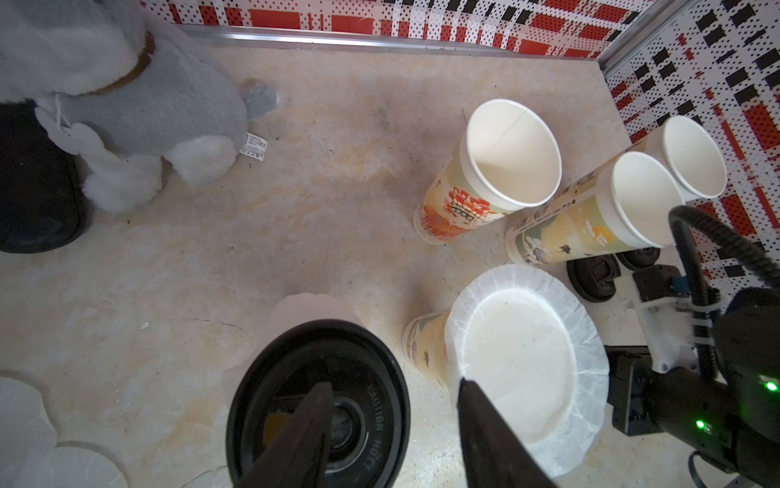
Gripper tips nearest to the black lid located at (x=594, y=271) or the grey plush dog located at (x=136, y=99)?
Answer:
The grey plush dog
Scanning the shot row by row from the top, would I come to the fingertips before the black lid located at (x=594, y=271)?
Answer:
No
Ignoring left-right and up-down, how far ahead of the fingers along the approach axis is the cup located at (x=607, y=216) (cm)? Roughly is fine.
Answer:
17 cm
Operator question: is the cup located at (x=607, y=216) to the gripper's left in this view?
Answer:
No
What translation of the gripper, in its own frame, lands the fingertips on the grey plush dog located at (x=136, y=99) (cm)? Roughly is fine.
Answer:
Left: 20 cm / up: 8 cm / forward: 17 cm
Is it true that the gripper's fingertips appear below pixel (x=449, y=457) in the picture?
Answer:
No
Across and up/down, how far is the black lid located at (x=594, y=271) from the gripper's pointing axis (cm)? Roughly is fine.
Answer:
Right: 30 cm / down: 13 cm
